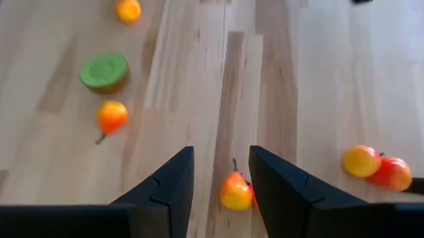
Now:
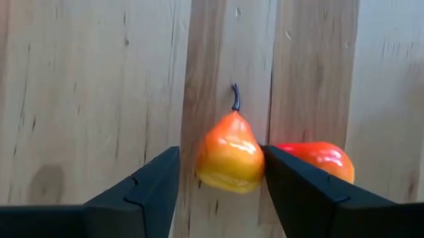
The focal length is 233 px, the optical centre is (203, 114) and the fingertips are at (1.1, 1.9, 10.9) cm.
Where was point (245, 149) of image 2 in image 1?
[241, 190]
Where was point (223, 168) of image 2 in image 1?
[231, 199]
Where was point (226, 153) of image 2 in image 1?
[232, 192]
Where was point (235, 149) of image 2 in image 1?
[237, 189]
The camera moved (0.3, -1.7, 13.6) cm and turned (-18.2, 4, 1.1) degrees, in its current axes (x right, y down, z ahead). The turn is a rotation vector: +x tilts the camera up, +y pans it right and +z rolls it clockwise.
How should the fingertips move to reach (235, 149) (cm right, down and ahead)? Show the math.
Same point in image 1: (237, 189)
Lens distortion: small
Corrected for the turn = (237, 189) rotated by (18.2, -4, -1.1) degrees = (220, 112)
Disparity in y = 112 - 149 = -37 px
Pixels from centre = 112 - 114 = -2 px
Depth = (focal length * move down - pixels from centre * move ahead) / disparity = (233 * (-1.7) - (-2) * 13.6) / (-37) = (-396.1 - (-27.2)) / (-37) = -368.9 / (-37) = 10.0 cm
Right of the camera = (x - centre x) * depth / focal length = (235 - 203) * 10.0 / 233 = 1.4 cm
Down from the camera = (y - centre y) * depth / focal length = (149 - 114) * 10.0 / 233 = 1.5 cm
From the fingertips = (right, down, depth) - fingertips = (1.4, 1.5, 10.0) - (1.1, 1.9, 10.9) = (0.3, -0.4, -0.9) cm
Would closing now pinch that exact spot? yes
